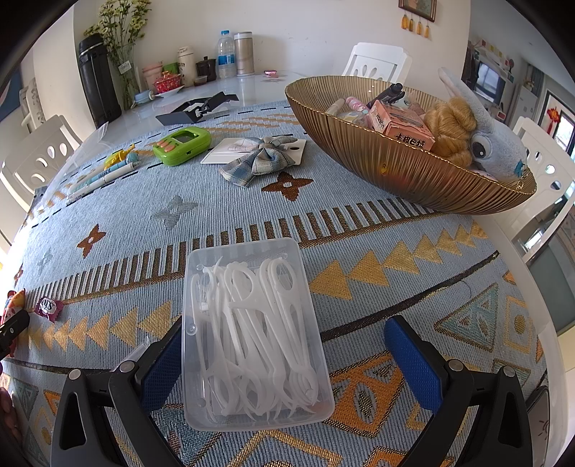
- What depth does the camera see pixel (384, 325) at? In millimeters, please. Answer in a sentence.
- The z-distance from the camera to pixel (384, 325) is 111 mm.
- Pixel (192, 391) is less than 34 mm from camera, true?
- no
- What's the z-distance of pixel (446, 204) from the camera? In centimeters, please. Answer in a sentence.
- In this image, the depth of pixel (446, 204) is roughly 11.6 cm.
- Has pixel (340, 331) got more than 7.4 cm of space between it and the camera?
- yes
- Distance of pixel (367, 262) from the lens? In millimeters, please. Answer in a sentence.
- Pixel (367, 262) lies at roughly 135 mm from the camera.
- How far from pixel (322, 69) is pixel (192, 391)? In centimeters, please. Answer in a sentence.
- As the crow flies, pixel (192, 391) to pixel (322, 69) is 110.0 cm.
